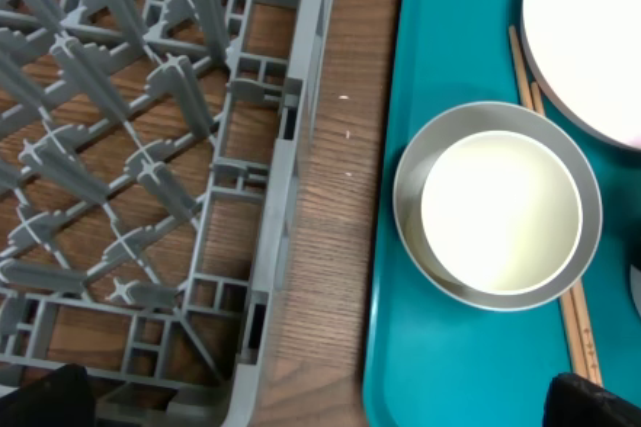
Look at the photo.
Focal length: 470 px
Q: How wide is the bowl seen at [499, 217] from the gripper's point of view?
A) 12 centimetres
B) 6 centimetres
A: A)
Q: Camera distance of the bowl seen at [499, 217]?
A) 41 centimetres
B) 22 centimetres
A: B)
